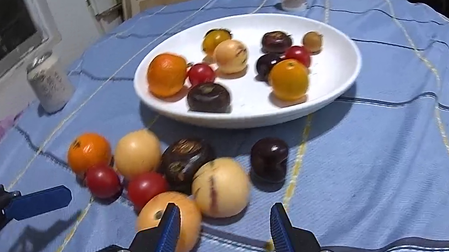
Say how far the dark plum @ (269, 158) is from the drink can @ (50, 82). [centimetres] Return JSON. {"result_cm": 34.5}
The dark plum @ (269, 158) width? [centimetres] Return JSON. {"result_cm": 2.5}
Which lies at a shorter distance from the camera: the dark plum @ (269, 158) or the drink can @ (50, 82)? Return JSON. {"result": "dark plum"}
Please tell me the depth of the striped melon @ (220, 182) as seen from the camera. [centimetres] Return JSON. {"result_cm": 14.6}
